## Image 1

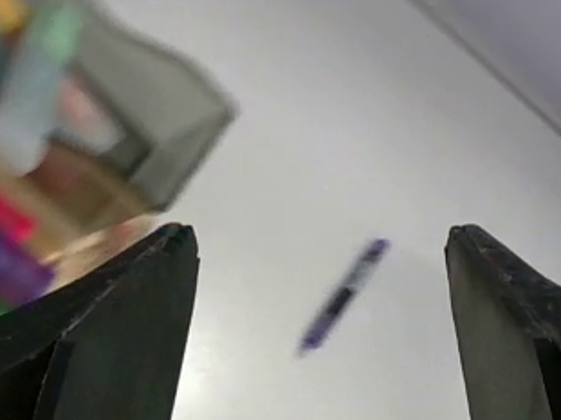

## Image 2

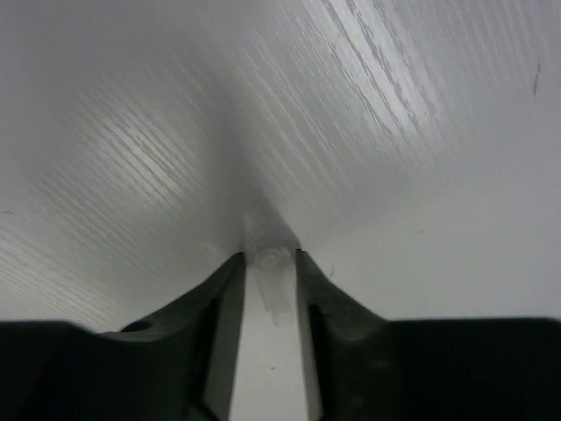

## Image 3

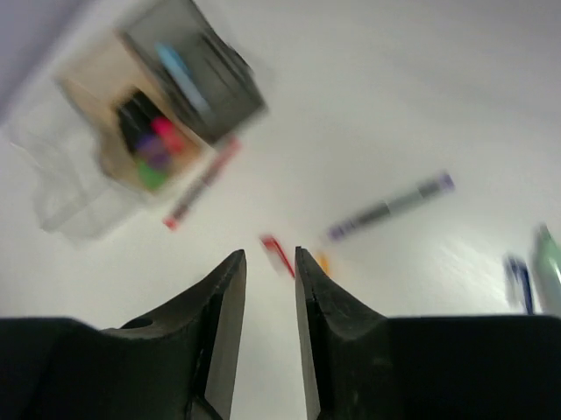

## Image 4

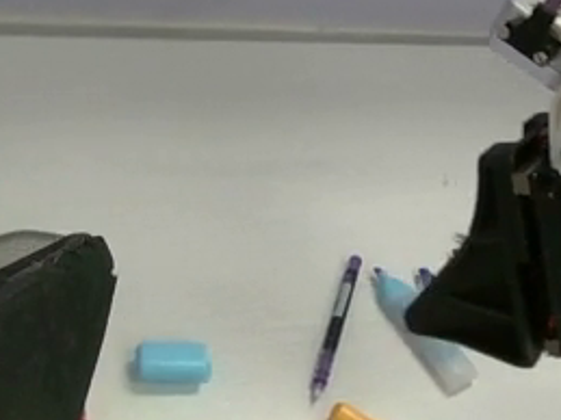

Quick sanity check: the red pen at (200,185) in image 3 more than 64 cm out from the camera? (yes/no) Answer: No
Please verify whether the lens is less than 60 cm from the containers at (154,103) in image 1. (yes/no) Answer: Yes
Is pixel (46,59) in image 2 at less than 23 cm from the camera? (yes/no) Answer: Yes
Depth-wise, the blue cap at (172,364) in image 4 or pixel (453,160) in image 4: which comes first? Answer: The blue cap at (172,364) in image 4
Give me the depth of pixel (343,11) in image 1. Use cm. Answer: About 56.8 cm
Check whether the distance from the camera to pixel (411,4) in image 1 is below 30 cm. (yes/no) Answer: No
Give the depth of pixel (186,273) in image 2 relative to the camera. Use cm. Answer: About 15.7 cm
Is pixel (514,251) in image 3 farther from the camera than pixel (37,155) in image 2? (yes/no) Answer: Yes
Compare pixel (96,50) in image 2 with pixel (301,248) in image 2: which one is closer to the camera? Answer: Pixel (96,50) in image 2
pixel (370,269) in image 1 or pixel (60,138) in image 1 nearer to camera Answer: Pixel (60,138) in image 1
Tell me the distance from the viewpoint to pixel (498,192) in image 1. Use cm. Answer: About 66.6 cm
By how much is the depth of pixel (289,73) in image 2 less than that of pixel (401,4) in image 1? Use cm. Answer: 51.9 cm
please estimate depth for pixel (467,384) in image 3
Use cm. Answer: About 3.0 cm
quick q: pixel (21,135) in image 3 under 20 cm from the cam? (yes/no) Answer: No
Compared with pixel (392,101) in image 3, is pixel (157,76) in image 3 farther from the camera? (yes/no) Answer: Yes
